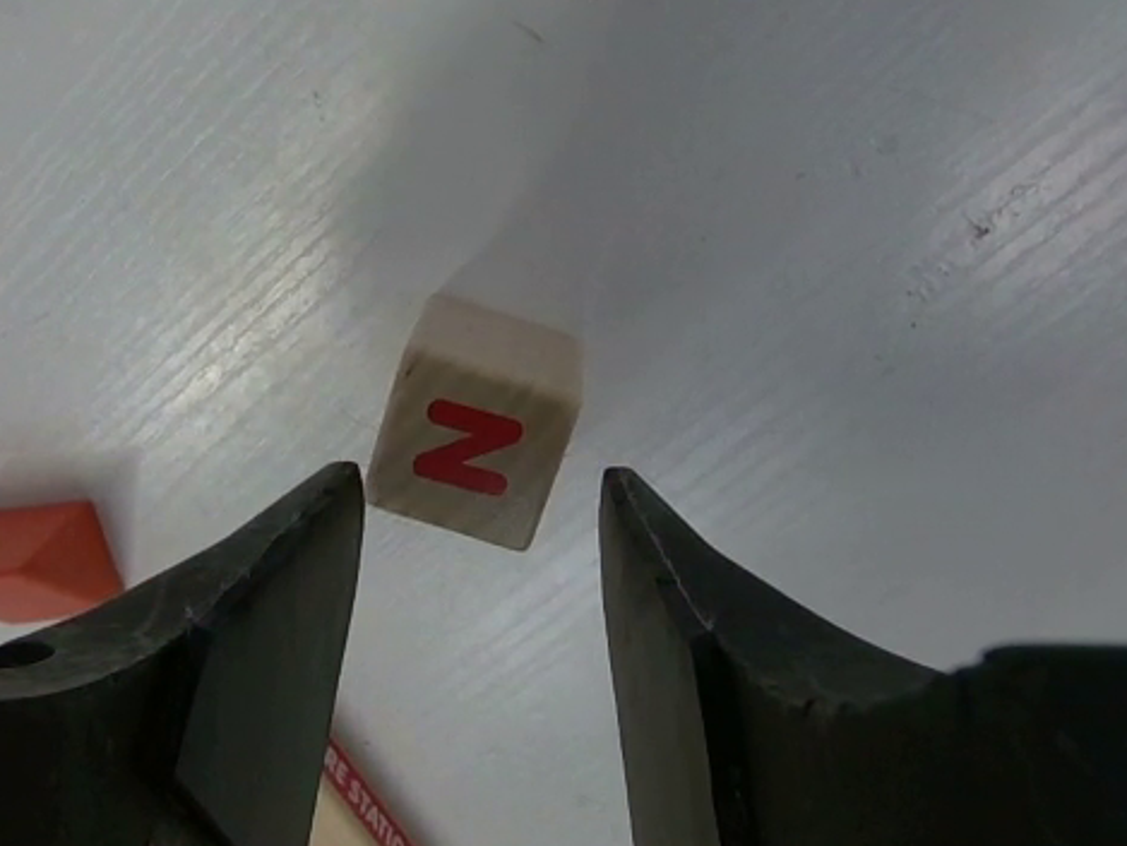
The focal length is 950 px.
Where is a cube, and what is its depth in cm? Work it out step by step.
Position in the image: (484, 402)
Endpoints: (390, 393), (563, 450)
Apparent size = √((563 − 390)² + (450 − 393)²) = 182 px
Real size ≈ 2.9 cm
Depth = focal length × real size ÷ apparent size = 950 × 2.9 ÷ 182 = 15.1 cm
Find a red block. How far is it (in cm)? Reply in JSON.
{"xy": [37, 563], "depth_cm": 17.6}
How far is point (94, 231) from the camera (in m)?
0.175
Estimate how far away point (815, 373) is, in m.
0.176
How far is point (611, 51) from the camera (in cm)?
15.9
